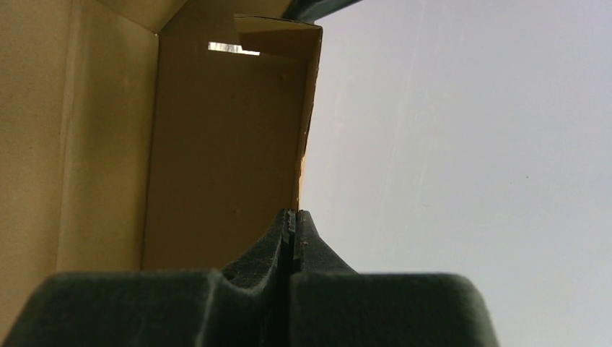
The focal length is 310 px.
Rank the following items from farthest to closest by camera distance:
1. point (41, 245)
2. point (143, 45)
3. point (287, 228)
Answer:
point (143, 45) → point (41, 245) → point (287, 228)

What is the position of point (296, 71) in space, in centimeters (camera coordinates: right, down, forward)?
(-0.7, -6.0, 18.0)

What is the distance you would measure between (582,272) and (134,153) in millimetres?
785

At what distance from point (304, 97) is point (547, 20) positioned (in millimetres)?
610

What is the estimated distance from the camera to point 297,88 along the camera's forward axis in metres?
0.18

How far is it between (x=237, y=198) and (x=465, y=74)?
564 millimetres

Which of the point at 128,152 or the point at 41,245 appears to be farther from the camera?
the point at 128,152

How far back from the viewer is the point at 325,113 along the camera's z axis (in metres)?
0.64

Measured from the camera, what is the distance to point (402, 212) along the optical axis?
64.8cm

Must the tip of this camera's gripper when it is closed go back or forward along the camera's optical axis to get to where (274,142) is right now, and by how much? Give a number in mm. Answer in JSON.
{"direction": "forward", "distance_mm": 35}

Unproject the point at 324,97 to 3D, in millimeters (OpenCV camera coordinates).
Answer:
(33, -156, 635)

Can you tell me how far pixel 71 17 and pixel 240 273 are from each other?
144 millimetres

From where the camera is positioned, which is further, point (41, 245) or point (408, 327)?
point (41, 245)

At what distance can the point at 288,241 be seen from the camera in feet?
0.33

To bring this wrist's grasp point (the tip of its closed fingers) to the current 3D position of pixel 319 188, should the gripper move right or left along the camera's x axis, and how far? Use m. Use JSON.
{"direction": "right", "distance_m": 0.029}

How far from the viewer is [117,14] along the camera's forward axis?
160 mm

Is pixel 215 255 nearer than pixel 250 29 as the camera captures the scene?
No

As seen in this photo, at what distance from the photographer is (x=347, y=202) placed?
2.171 feet

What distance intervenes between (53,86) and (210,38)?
0.09 meters

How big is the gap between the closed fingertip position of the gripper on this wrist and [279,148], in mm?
50

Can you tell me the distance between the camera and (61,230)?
0.493 ft

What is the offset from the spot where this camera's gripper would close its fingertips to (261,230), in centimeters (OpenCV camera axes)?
(-2.3, 1.5, 4.0)

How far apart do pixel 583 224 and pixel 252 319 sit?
0.76m

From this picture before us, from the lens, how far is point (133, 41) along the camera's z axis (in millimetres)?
171

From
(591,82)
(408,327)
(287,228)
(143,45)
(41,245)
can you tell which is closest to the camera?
(408,327)

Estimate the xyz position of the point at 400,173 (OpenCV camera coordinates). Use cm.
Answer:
(18.8, -0.4, 63.7)

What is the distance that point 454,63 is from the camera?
59.3 centimetres
